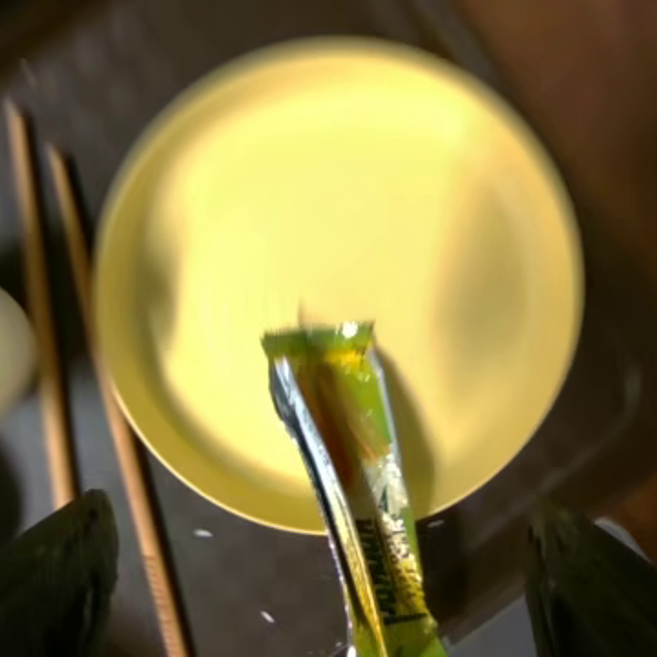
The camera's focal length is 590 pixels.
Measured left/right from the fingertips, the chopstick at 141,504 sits 7.2 cm to the left.
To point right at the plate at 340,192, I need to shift 1.0 cm to the right and 2.1 cm up.
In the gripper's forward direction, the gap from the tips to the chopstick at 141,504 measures 12.2 cm.
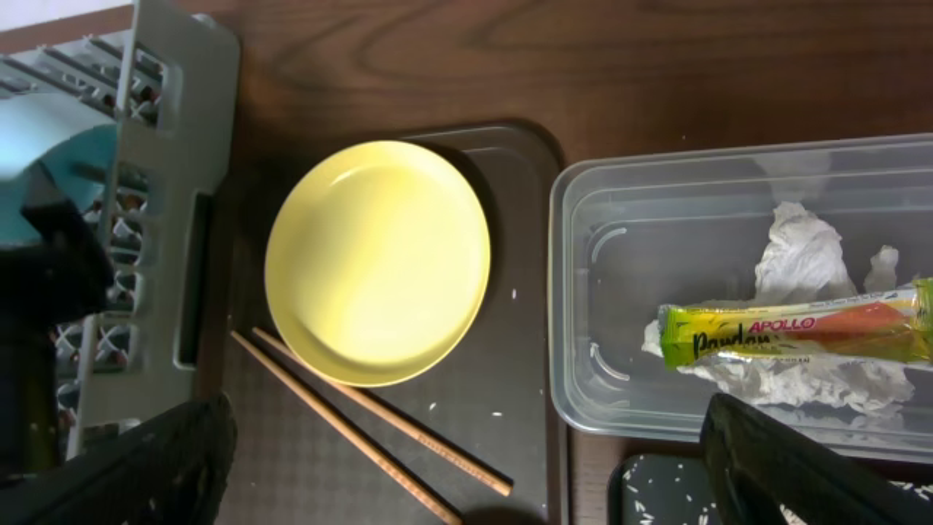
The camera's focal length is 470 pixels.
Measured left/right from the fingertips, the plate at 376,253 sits 6.9 cm to the left.
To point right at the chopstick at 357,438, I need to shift 8.0 cm to the left and 19.8 cm down.
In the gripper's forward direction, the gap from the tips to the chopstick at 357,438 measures 19.5 cm.
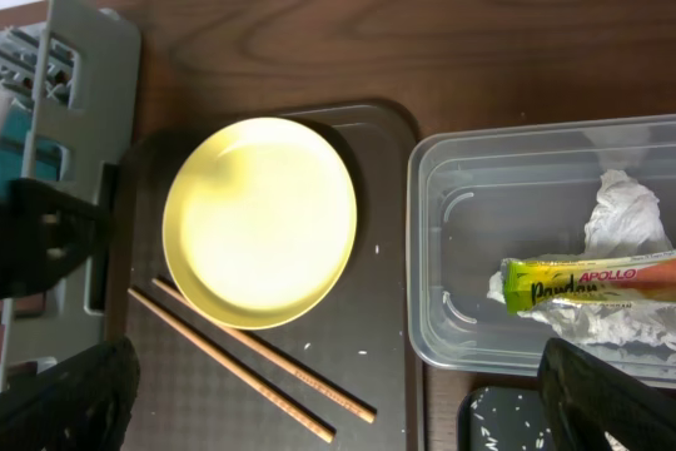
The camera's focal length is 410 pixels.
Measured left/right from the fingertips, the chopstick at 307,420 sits 2.2 cm to the left.
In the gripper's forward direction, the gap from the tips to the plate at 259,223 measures 26.7 cm.
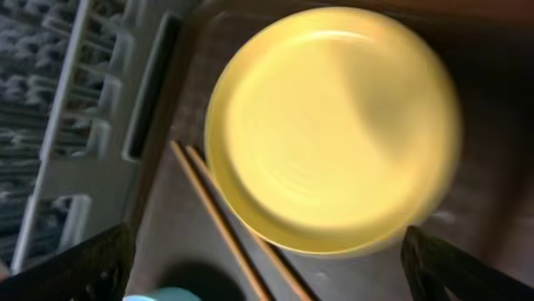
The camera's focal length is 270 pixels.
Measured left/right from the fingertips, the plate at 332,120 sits 5.3 cm to the right.
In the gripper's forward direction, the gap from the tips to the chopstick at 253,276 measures 9.7 cm.
